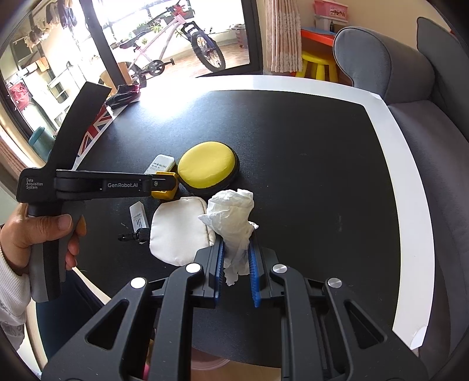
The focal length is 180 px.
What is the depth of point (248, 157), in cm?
24.4
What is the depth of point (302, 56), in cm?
92.7
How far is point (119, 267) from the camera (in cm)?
18.3
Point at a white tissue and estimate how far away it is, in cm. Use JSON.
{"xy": [228, 209], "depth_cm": 10.2}
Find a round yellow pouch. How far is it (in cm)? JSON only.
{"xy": [209, 167], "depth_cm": 20.7}
